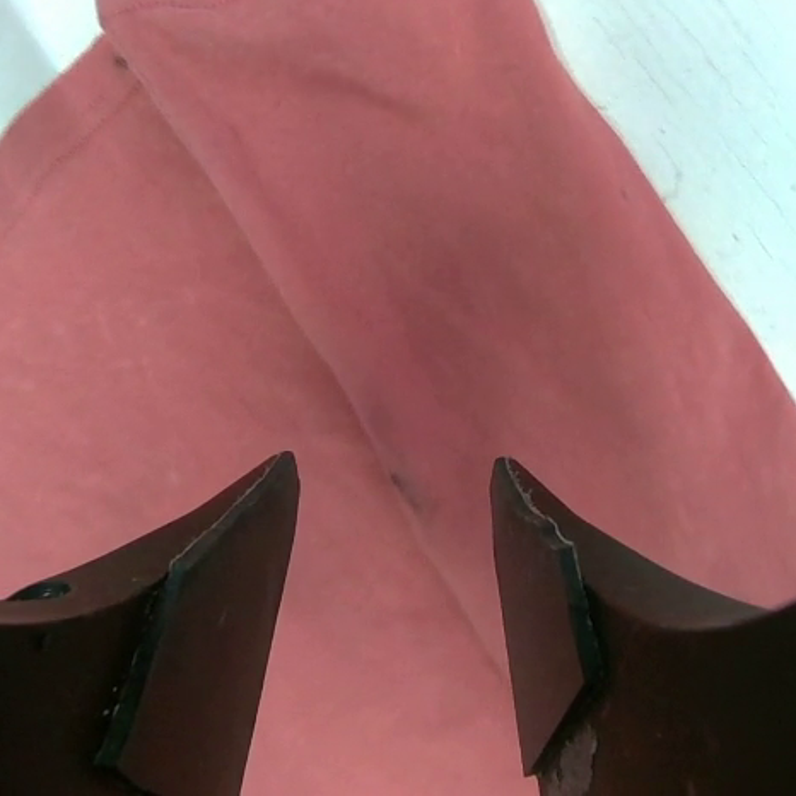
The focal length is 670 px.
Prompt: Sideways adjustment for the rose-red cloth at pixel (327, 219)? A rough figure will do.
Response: The lateral move that lines the hand up with the rose-red cloth at pixel (327, 219) is 2 centimeters to the left.

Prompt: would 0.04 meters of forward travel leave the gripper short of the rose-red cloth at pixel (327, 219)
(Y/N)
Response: Y

